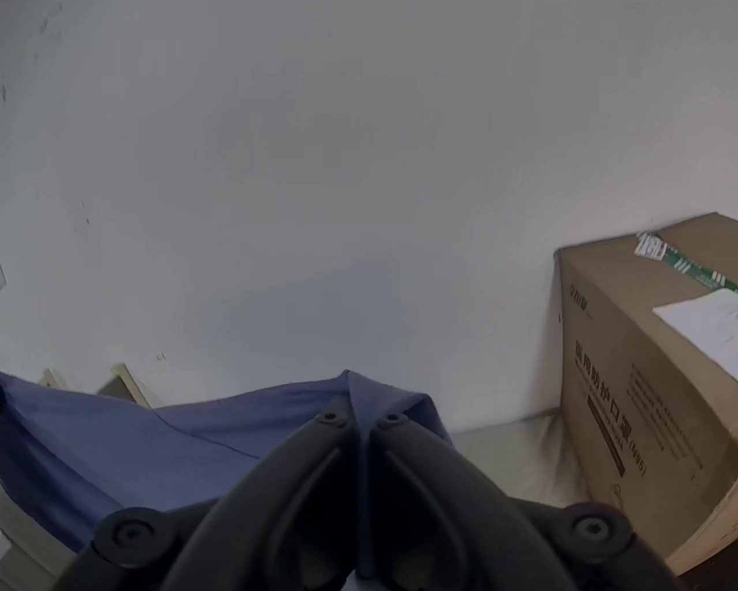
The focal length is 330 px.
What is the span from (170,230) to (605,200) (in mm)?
1123

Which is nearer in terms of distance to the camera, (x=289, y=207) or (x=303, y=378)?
(x=289, y=207)

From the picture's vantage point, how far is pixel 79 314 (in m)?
0.974

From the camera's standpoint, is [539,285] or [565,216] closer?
[565,216]

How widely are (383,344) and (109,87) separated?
3.608 ft

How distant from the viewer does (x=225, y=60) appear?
590 mm

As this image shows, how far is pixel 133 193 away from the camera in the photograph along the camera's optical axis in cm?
75.1

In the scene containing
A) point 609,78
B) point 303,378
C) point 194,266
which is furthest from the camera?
point 303,378

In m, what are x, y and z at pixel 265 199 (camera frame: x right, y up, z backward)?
(-0.244, 0.224, -0.722)

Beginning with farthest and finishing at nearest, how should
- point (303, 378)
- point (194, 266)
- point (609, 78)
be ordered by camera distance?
1. point (303, 378)
2. point (194, 266)
3. point (609, 78)

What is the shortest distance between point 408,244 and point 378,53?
430 mm

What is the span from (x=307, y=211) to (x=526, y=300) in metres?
0.569

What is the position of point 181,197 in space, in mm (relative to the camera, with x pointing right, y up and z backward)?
(-493, 247, -742)

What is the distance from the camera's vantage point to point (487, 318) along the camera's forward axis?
782mm

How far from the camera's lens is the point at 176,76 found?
610mm

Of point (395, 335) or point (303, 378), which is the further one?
point (303, 378)

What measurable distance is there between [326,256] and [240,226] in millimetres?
228

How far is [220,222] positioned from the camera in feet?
2.486

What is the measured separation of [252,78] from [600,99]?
0.808 meters

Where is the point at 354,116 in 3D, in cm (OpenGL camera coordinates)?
(-3.0, 38.0, -62.6)

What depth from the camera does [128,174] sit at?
729mm

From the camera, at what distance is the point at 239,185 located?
0.715 metres

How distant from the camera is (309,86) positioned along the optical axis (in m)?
0.607
